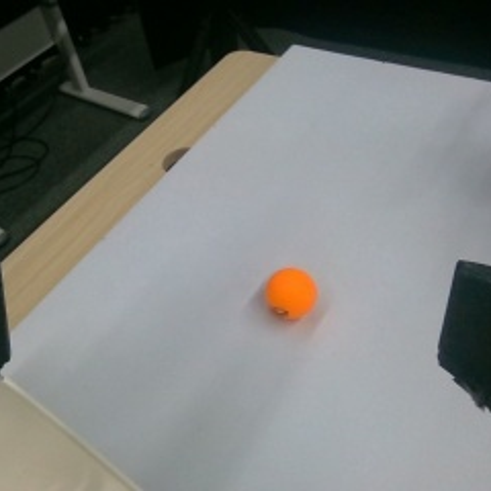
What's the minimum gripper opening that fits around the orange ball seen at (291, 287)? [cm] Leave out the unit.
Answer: 3.9
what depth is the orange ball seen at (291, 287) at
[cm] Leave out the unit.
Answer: 34.2
